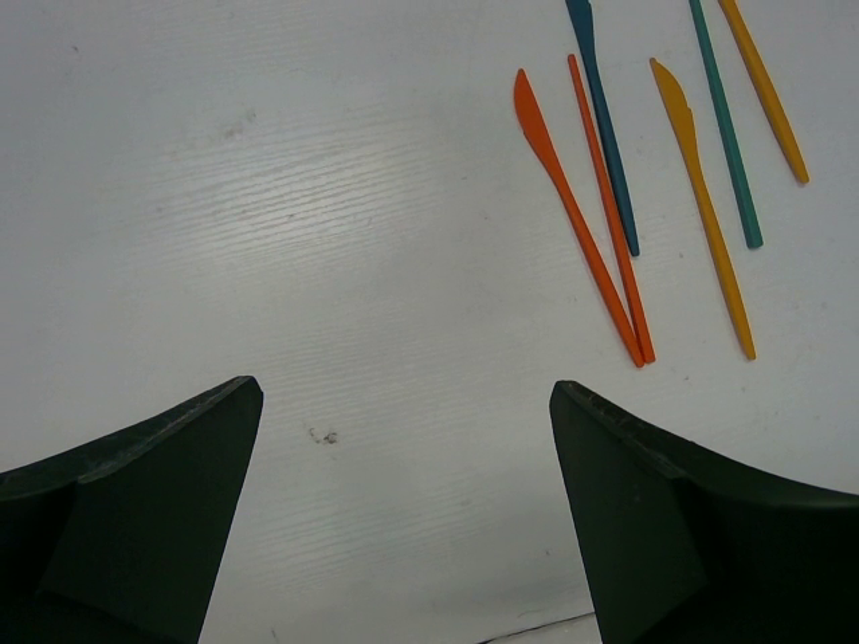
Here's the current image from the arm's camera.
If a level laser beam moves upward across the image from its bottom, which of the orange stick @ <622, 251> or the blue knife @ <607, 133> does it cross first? the orange stick
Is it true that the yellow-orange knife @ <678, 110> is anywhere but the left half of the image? yes
